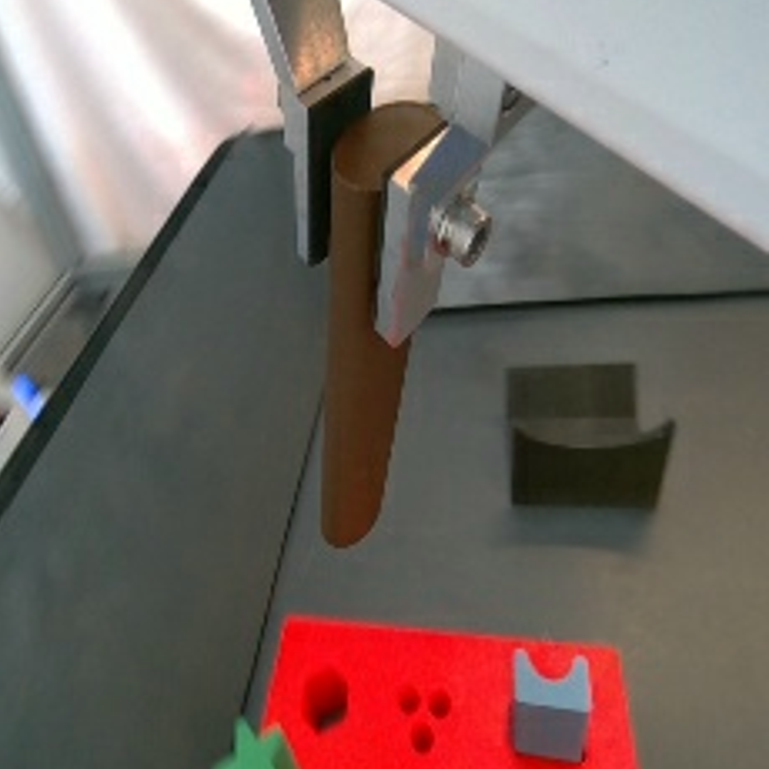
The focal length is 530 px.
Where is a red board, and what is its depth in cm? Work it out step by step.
Pixel: (369, 713)
Opposite edges: (269, 710), (626, 710)
Size in the image = 626 - 269 = 357 px
Real size ≈ 22.8 cm
Distance = focal length × real size / size in the image = 530 × 22.8 / 357 = 33.8 cm
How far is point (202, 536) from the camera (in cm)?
44.8
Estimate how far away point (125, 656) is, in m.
0.373
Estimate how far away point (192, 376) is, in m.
0.504
